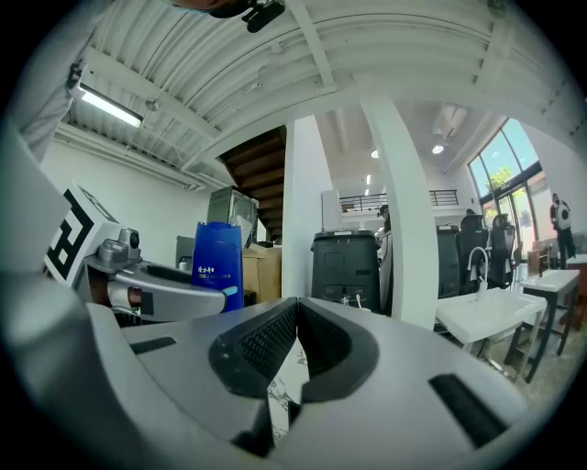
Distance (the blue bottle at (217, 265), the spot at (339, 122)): 5.32 m
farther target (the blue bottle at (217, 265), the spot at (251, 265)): The spot at (251, 265)
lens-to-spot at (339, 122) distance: 3.76 m
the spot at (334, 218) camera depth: 2.16 m
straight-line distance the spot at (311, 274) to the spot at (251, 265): 0.81 m
